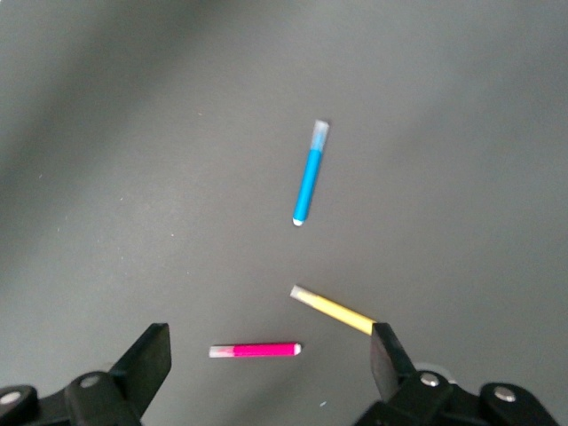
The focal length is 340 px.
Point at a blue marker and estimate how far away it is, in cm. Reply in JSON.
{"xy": [320, 129], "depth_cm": 41.7}
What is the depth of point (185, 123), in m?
0.432
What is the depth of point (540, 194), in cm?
42.7
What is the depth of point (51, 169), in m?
0.457
